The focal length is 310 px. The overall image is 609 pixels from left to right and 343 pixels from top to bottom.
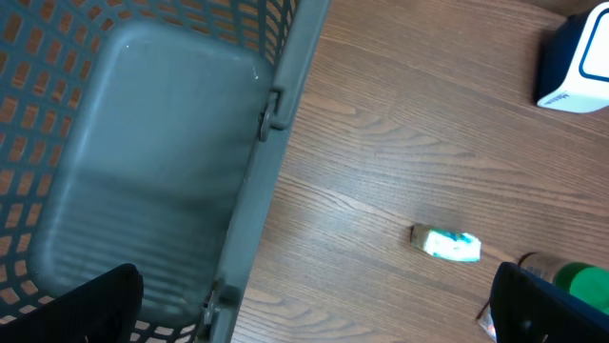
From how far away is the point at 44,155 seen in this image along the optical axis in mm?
351

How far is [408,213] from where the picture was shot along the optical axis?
44.3cm

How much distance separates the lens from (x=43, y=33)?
31.0cm

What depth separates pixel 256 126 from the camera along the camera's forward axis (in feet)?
1.338

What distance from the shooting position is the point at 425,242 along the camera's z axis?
398 mm

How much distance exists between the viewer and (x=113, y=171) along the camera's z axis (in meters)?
0.391

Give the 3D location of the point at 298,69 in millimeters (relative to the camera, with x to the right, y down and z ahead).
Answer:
(-4, -52, 154)

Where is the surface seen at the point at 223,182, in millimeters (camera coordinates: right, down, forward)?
(-108, 12, 400)

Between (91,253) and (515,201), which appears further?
(515,201)

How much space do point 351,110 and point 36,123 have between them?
37.8 centimetres

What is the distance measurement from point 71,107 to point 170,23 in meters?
0.158

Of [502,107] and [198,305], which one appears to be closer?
[198,305]

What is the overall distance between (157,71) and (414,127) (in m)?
0.363

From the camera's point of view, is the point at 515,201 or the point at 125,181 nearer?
the point at 125,181

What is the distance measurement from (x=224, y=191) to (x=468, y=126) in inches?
14.38

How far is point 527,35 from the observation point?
1.558ft

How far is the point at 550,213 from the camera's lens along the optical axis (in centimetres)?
45.8

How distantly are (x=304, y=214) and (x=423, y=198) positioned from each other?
17.5 cm

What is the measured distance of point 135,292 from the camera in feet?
0.282

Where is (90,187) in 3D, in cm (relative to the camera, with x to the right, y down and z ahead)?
(-27.2, 1.8, 38.7)

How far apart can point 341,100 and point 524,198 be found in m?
0.311
